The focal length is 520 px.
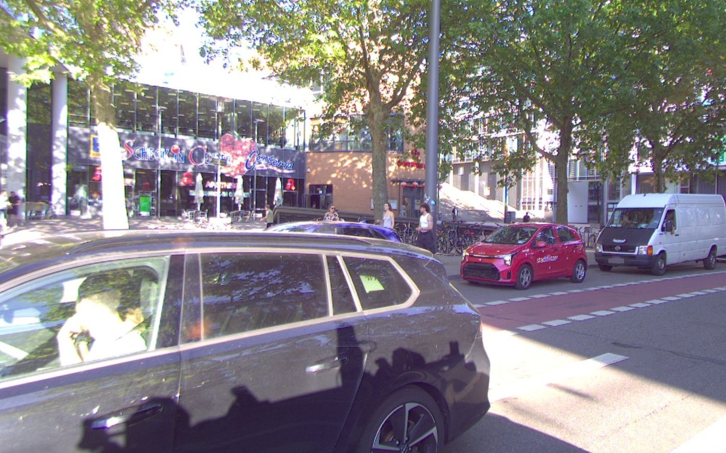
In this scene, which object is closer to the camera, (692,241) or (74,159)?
(692,241)

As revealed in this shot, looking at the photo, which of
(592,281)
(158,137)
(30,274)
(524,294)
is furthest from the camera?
(158,137)

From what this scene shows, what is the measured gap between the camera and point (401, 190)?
4525 centimetres

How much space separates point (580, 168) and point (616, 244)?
5936 cm

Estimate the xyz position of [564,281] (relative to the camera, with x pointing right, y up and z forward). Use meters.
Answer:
(4.94, -1.30, 12.50)

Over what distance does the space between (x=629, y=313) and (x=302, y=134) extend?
41076mm

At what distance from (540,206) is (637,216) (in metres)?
59.3

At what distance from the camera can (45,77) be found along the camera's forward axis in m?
11.2

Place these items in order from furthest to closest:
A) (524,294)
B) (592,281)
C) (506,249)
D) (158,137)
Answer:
(158,137) → (592,281) → (506,249) → (524,294)

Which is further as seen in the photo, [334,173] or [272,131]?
[272,131]

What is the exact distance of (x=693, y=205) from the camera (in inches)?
649

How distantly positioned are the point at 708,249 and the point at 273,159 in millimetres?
34448

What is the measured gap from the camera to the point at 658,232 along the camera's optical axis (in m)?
15.0

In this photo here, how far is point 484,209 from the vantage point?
65512 millimetres

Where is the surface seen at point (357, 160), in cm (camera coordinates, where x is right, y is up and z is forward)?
(-48, 554, 4504)

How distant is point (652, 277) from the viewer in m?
13.9

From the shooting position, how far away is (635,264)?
15.1 meters

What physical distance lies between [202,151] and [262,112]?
10.2m

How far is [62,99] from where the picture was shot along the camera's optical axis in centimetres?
3483

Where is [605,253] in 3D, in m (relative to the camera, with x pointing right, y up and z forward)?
(7.50, -0.78, 15.76)

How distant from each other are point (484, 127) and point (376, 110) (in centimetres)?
1397

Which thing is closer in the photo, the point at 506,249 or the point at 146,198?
the point at 506,249

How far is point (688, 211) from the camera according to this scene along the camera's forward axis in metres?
16.2
